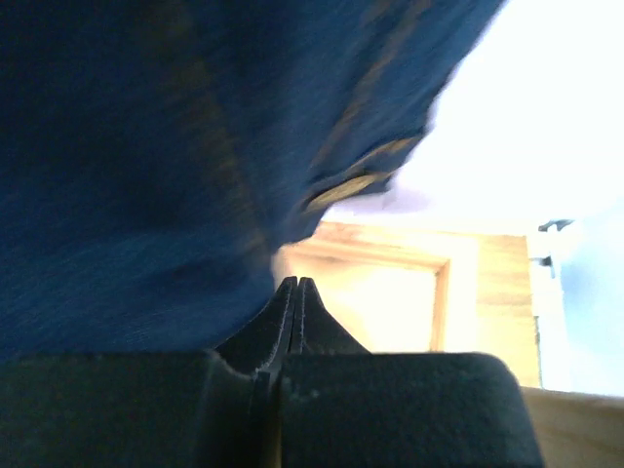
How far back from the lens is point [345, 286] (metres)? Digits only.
0.309

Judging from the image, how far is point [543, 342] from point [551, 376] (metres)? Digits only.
0.024

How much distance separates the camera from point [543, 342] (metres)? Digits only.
0.284

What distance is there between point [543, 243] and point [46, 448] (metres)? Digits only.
0.351

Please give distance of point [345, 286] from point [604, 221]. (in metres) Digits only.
0.205

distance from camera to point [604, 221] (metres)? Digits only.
0.291

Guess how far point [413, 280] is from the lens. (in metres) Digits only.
0.306

